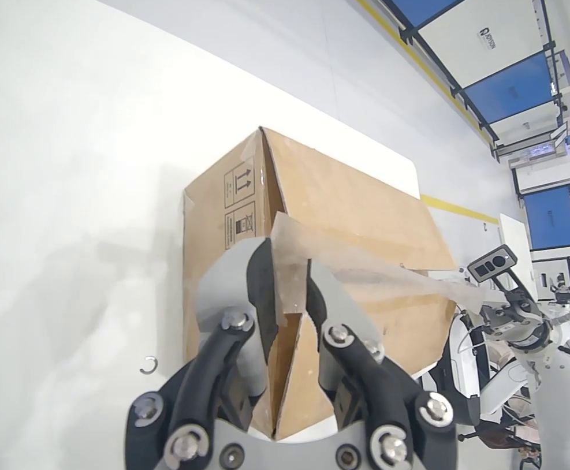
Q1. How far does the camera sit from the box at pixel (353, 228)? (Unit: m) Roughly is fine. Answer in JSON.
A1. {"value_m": 0.25}

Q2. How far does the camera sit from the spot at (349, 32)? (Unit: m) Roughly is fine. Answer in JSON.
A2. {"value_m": 2.06}

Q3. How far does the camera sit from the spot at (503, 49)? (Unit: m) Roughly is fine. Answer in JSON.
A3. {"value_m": 2.96}

